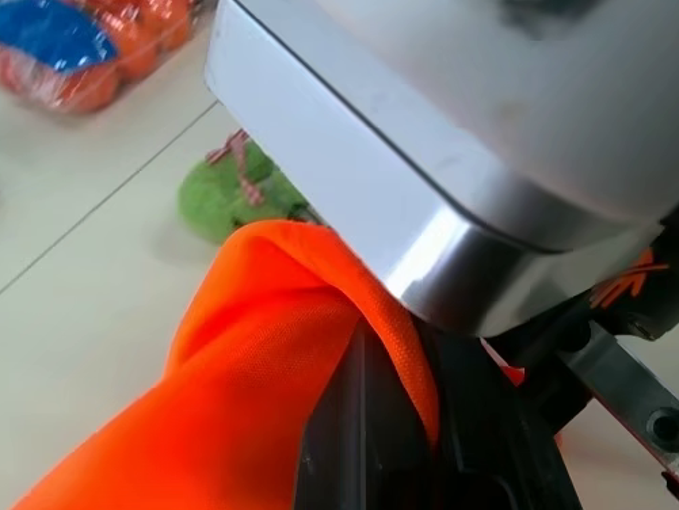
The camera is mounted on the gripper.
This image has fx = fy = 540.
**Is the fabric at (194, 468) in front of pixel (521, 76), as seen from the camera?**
nope

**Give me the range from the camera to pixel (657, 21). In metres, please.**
Around 0.051 metres.

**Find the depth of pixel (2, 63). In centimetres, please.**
It's 36.8 centimetres away.

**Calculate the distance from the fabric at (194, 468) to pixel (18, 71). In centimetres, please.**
Roughly 36.2 centimetres in a straight line.

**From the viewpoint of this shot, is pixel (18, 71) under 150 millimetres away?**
nope

